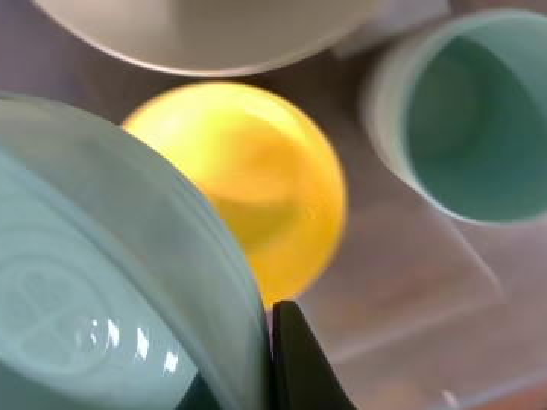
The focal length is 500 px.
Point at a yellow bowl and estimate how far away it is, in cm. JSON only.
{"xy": [243, 143], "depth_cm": 27.8}
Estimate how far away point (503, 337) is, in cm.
33.5
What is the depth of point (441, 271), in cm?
32.2
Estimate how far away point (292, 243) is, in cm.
27.9
